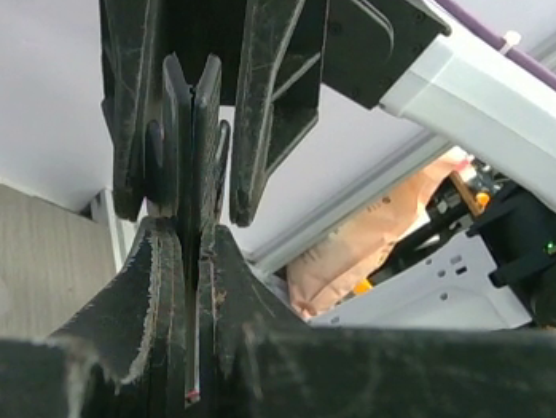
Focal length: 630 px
(1) I want to know how far the point at x=306, y=77 is from the camera.
[A] 31.5 cm [B] 10.6 cm [C] 15.3 cm [D] 21.9 cm
Solution: [D]
(2) Is the point at x=58, y=195 nearer to the camera than the point at x=526, y=133, or the other way round?
[A] the point at x=526, y=133 [B] the point at x=58, y=195
Solution: [A]
(3) For this image, determine the depth of the point at x=39, y=281.
[A] 114.3 cm [B] 57.7 cm
Solution: [B]
(4) depth check: the point at x=161, y=267 beyond the point at x=325, y=212?
[A] Yes [B] No
Solution: [B]
(5) Estimate the camera's range to the point at x=453, y=128.
[A] 70.2 cm [B] 36.0 cm
Solution: [B]
(6) Quick check: how far is the point at x=306, y=77 from the point at x=161, y=267?
[A] 6.9 cm [B] 13.1 cm [C] 24.7 cm
Solution: [B]
